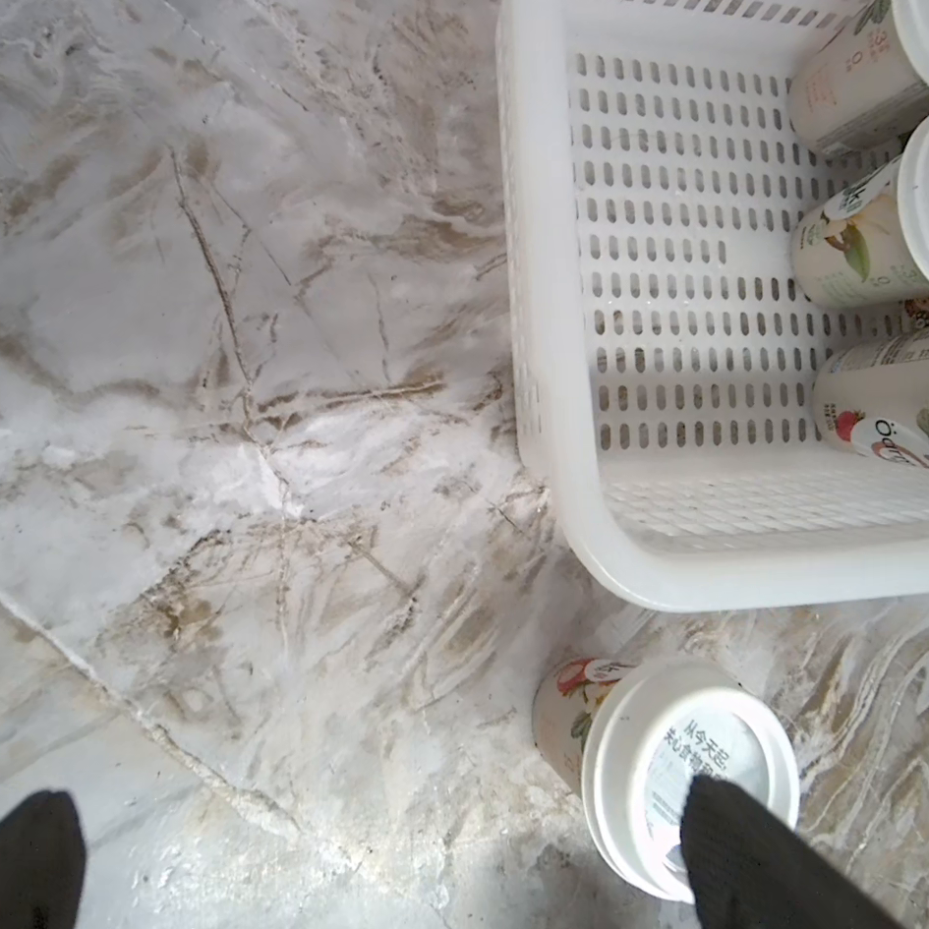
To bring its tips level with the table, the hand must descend 0.165 m.
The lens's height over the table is 0.260 m.
